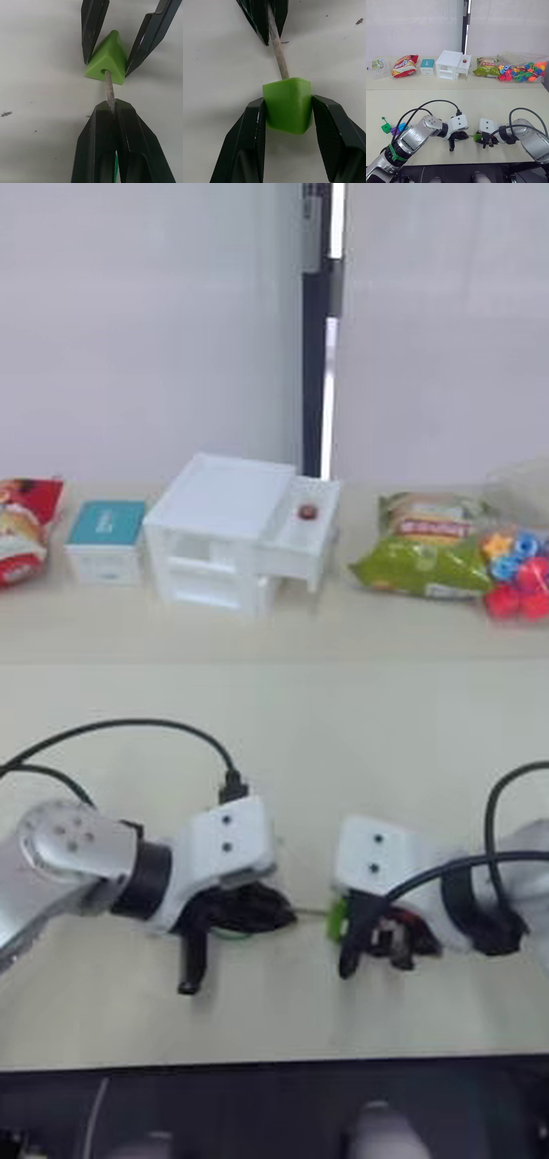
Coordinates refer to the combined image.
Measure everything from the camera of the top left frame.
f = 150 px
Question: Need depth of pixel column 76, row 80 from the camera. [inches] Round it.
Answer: 5 inches

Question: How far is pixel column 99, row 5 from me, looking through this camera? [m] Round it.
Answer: 0.10 metres

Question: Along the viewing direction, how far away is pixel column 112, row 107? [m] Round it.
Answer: 0.08 metres

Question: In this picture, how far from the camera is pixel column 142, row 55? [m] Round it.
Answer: 0.10 metres

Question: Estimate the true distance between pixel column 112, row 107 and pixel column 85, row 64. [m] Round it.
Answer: 0.06 metres

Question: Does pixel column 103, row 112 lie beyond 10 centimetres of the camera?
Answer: No

